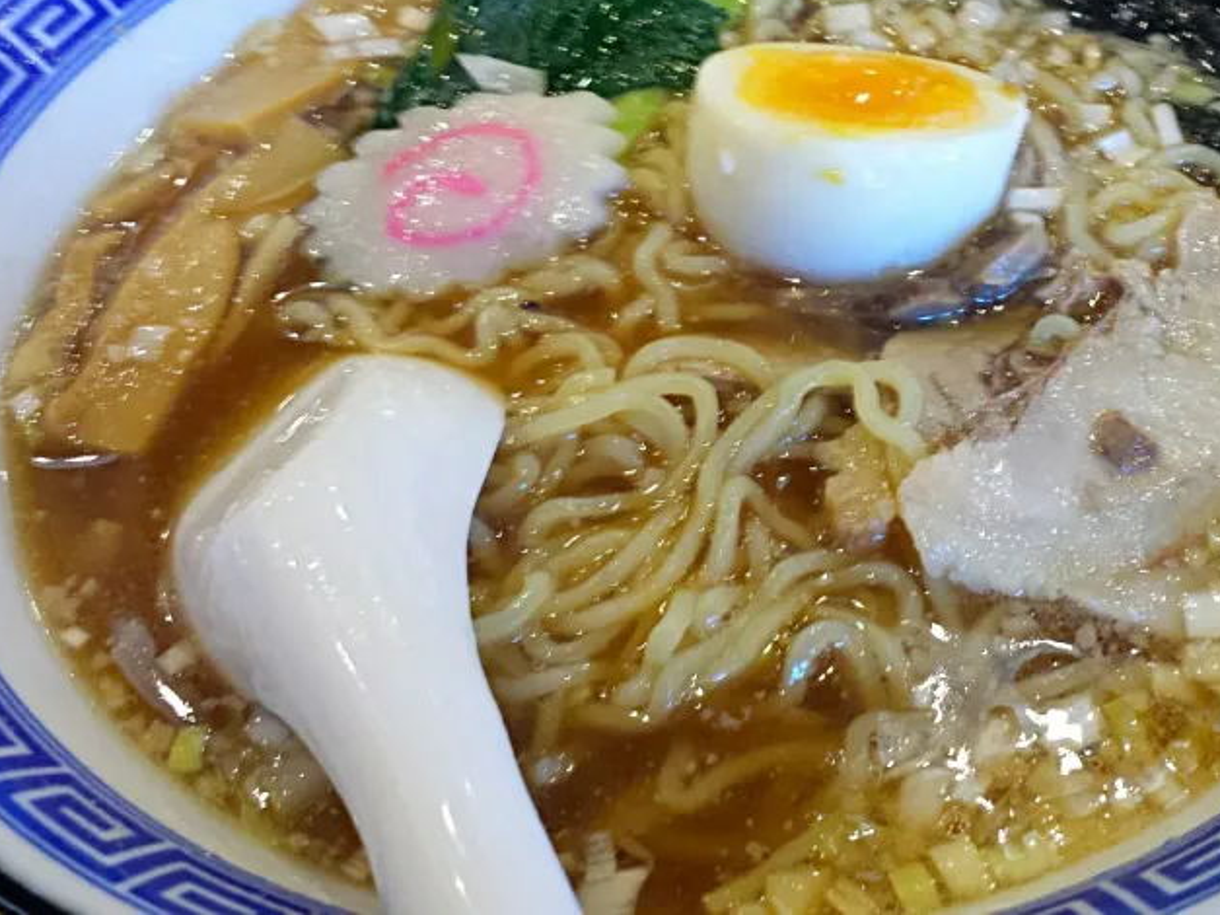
(1) What is the longest measurement of the egg yolk? No need to be exact. Reply in plain English.
Solution: Measured along its longest side, the egg yolk is about 4 cm.
(2) The egg yolk is how far from the camera? No need to be exact. Reply in plain English.
Solution: The scene depth at the egg yolk is 23 cm.
(3) For real, which is bigger: the pink swirl on fish cake or the soft-boiled egg half? Reply in plain English.
Solution: Between the pink swirl on fish cake and the soft-boiled egg half, the physically larger object is the soft-boiled egg half.
(4) Depth reading at the sliced chashu pork seen at x=1148, y=413? No need to be exact. Reply in plain English.
Solution: Seen from the camera, the sliced chashu pork seen at x=1148, y=413 lies at a depth of 22 cm.
(5) How distant is the sliced chashu pork seen at x=1148, y=413 from the egg yolk seen at x=859, y=90? No need to be exact. Reply in plain English.
Solution: The sliced chashu pork seen at x=1148, y=413 lies at a distance from the egg yolk seen at x=859, y=90 of about 6 cm.
